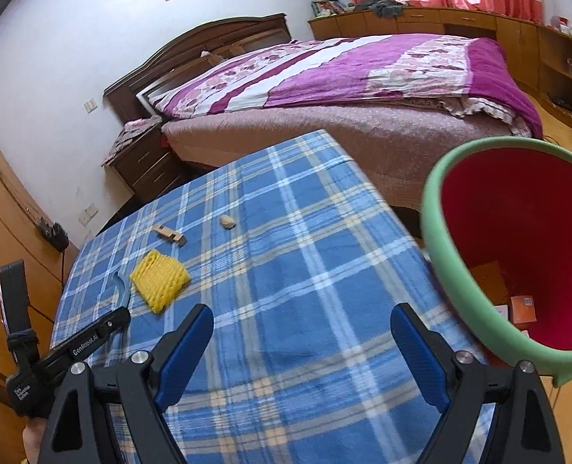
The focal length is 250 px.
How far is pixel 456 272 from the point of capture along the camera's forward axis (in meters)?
0.128

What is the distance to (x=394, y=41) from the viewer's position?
1109 millimetres

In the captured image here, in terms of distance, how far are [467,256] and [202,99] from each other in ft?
5.279

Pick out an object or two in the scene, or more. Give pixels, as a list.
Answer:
- orange box (523, 308)

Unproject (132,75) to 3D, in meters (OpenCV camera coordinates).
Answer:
(-1.206, -1.215, 1.372)

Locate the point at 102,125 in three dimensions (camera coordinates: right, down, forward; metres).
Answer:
(-1.397, -0.810, 1.382)

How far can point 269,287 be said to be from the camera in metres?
0.205

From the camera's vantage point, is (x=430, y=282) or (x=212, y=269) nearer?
(x=430, y=282)

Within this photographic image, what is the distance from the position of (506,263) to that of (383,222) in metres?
0.288

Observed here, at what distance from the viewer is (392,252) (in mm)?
187

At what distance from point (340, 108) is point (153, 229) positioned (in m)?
0.598

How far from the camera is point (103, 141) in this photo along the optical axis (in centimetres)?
143.3

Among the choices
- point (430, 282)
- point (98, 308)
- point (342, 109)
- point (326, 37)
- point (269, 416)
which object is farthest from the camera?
point (326, 37)

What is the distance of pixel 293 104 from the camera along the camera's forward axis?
784 mm

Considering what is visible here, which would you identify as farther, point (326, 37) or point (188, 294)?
point (326, 37)

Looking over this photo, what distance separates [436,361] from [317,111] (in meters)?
0.761

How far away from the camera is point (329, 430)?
0.377 feet

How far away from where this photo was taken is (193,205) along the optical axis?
1.132 feet
